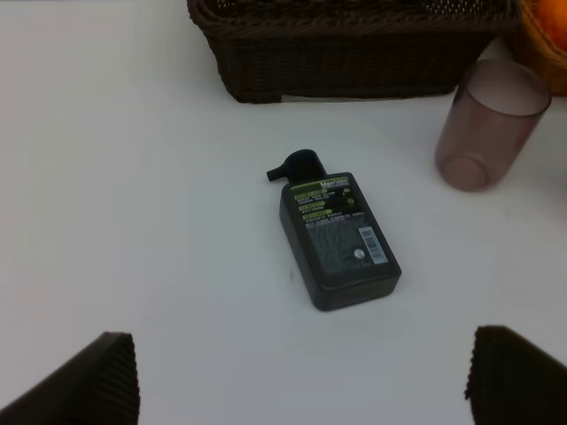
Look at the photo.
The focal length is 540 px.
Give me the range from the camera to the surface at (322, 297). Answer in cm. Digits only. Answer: 38.1
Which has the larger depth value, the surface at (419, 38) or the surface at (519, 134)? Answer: surface at (419, 38)
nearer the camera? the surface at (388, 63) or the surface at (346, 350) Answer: surface at (346, 350)
